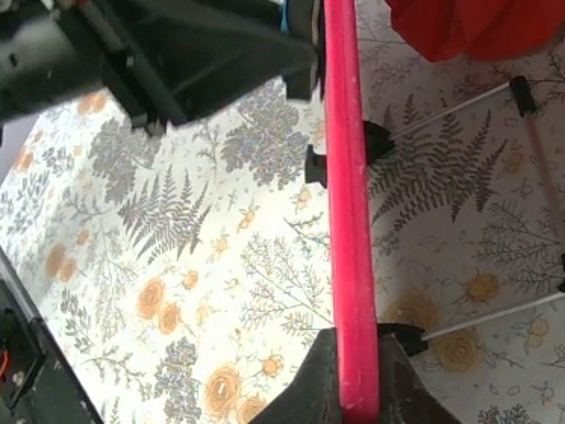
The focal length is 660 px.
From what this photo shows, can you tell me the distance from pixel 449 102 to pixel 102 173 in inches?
17.68

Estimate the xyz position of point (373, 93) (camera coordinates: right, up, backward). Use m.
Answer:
(0.070, 0.090, -0.504)

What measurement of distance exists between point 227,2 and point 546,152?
7.84 inches

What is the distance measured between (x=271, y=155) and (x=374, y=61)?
0.12m

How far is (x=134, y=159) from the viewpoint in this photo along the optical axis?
72.7 cm

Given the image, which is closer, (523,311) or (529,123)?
(523,311)

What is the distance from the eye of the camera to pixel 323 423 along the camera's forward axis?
92 millimetres

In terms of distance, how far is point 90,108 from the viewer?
0.85m

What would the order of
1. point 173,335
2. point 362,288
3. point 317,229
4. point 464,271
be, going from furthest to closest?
point 173,335, point 317,229, point 464,271, point 362,288

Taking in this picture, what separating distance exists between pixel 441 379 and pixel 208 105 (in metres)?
0.20

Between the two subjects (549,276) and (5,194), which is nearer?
(549,276)

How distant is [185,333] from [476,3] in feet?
1.13

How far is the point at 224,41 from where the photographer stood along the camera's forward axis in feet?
1.14

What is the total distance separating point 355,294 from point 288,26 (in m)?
0.27

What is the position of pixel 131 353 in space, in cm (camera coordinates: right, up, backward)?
(-13.4, -12.9, -60.4)

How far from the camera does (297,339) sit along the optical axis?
465mm

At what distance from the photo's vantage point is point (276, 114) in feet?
1.90

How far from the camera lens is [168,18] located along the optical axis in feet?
1.08

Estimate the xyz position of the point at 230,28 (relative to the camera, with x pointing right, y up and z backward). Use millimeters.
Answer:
(-24, 90, -340)

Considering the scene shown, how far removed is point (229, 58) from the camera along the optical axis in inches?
13.92

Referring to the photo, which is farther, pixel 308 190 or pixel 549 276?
pixel 308 190

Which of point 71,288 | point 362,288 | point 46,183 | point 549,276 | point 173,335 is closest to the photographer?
point 362,288

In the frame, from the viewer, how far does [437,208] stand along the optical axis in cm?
42.0
